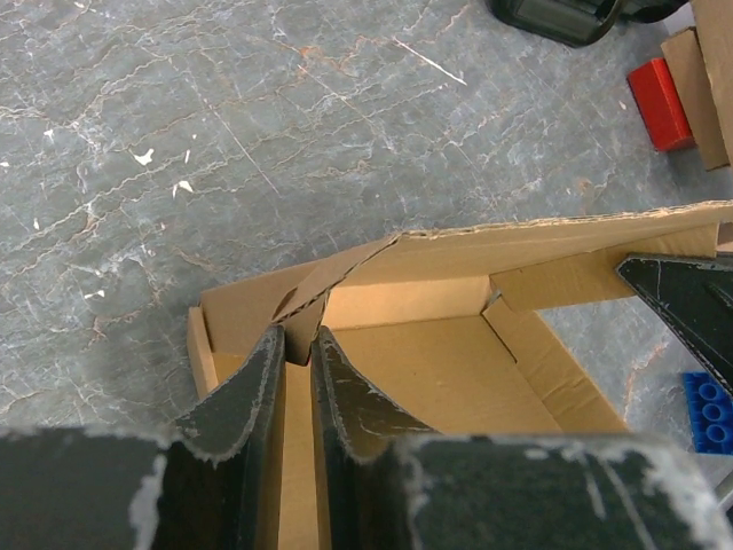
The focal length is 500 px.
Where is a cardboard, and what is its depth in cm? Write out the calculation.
Location: (683, 48)
Edges: (676, 34), (717, 168)
Size in pixels = √((717 − 676)² + (168 − 34)²) = 140 px
Real size ≈ 13.0 cm
Depth = focal length × real size / size in pixels = 500 × 13.0 / 140 = 46.4 cm
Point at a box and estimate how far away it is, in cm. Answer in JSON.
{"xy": [426, 298], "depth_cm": 29.9}
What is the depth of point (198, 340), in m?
0.221
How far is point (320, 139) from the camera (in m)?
0.309
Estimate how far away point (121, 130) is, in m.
0.258
